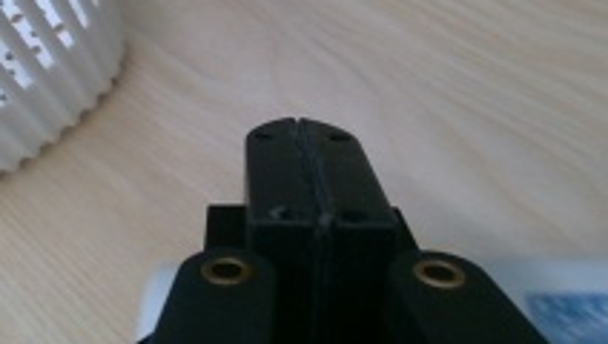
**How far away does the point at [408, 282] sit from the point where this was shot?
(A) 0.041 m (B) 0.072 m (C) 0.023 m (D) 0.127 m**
(B) 0.072 m

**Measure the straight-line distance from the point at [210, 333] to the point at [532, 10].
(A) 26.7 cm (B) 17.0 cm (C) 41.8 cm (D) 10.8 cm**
(B) 17.0 cm

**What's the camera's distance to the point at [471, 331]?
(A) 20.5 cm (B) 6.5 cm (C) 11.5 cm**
(B) 6.5 cm

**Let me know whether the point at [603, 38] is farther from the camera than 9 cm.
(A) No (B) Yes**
(B) Yes

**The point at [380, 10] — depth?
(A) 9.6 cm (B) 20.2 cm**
(B) 20.2 cm

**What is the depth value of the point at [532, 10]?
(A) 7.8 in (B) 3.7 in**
(A) 7.8 in

